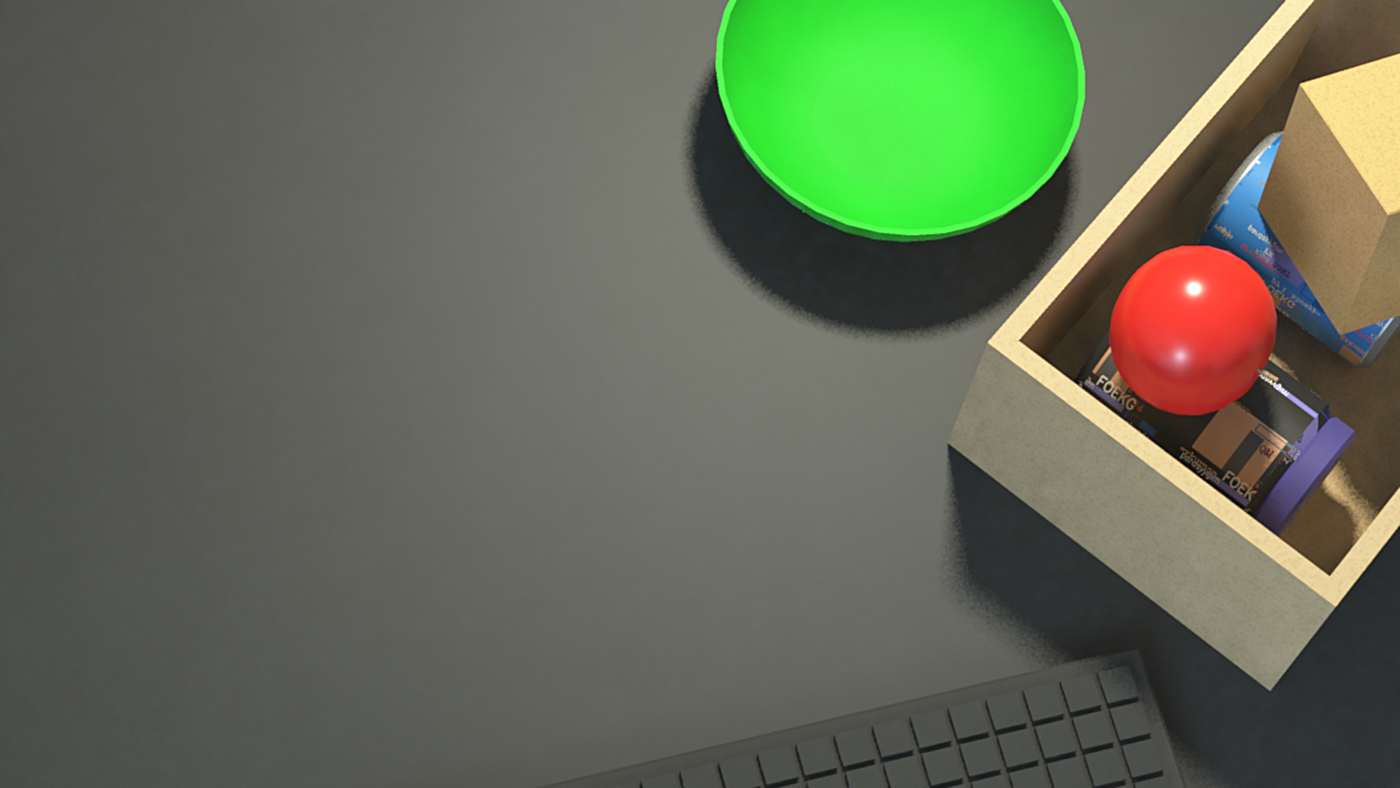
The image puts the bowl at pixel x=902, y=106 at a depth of 1.7 meters.
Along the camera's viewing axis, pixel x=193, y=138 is 1.6 meters out.
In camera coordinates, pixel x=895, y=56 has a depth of 1.7 meters.
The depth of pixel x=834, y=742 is 1.5 meters.
